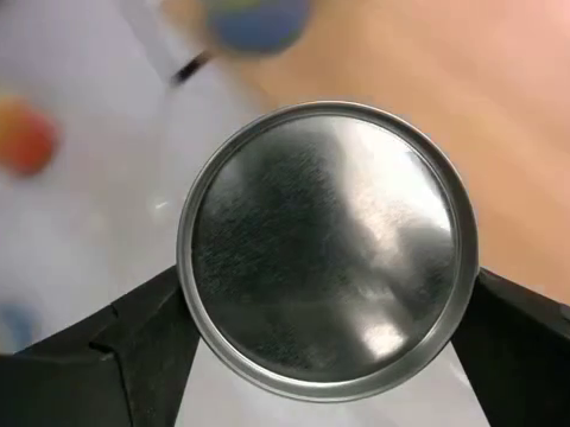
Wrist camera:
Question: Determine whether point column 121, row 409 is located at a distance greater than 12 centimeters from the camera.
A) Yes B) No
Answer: B

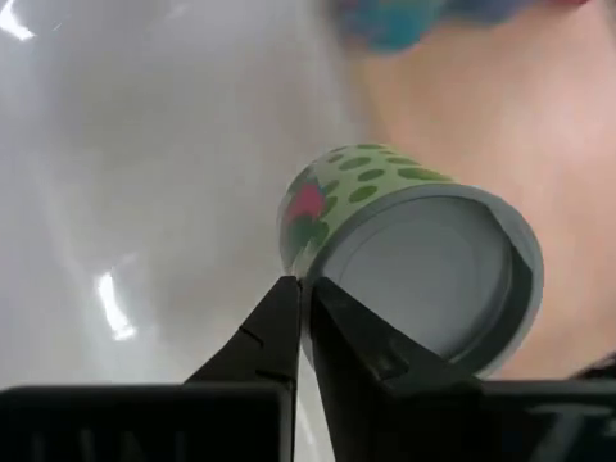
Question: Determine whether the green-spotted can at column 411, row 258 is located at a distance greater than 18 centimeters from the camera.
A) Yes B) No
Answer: B

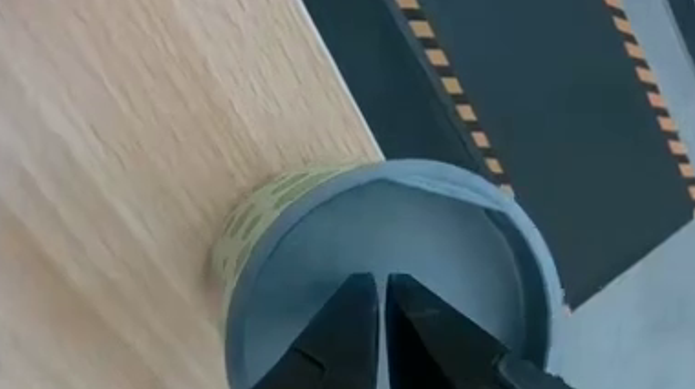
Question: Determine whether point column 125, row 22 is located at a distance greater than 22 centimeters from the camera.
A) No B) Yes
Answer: A

